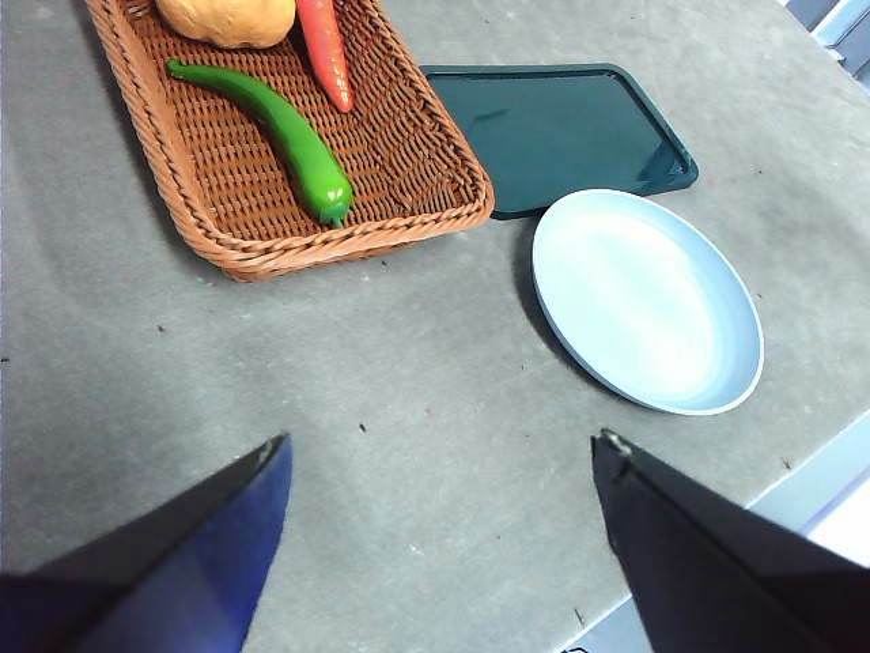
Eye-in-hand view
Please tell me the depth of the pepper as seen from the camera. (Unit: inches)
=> Approximately 15.5 in.
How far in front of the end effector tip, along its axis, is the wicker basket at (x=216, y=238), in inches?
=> Approximately 7.3 in.
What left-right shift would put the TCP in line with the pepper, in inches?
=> Left: 4.2 in.
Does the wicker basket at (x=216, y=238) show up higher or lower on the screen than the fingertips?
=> Higher.
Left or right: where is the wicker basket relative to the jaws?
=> Left.
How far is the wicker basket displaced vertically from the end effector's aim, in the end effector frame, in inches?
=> Up: 0.2 in.
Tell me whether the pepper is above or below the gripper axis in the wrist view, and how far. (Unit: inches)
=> Up: 2.0 in.
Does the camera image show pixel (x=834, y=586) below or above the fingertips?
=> Below.
